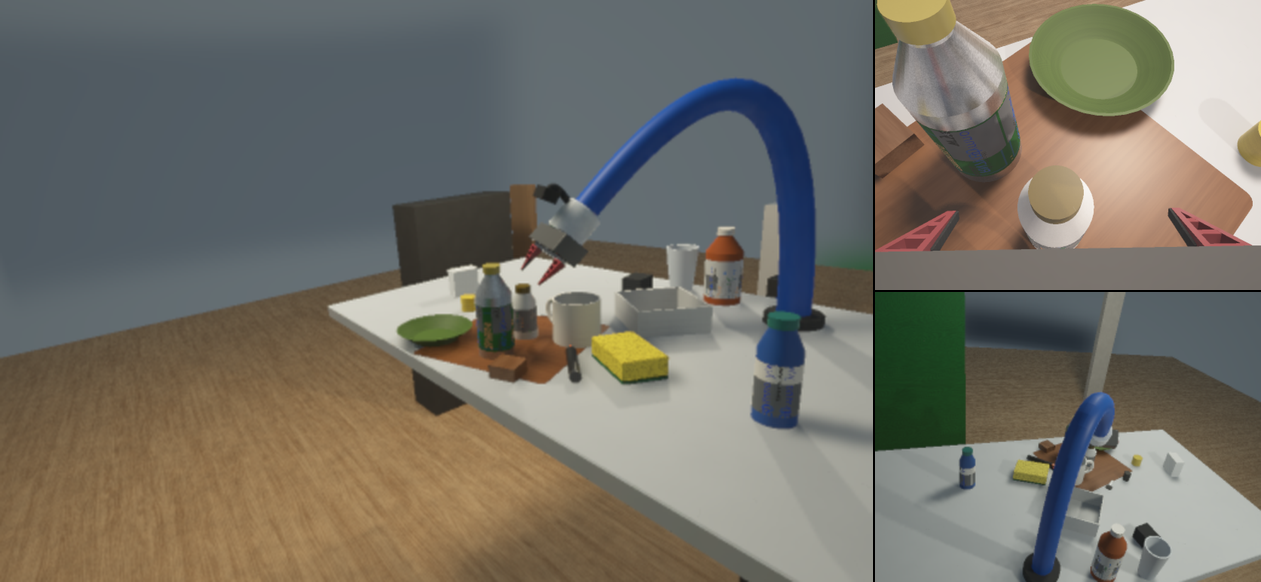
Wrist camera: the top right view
The estimated distance from the plate near <1101, 59> to the surface at <906, 184> is 23.2 cm.
The plate near <1101, 59> has a depth from the camera of 32.1 cm.
Looking through the camera, the bottle near <1055, 208> is about 15.0 cm away.
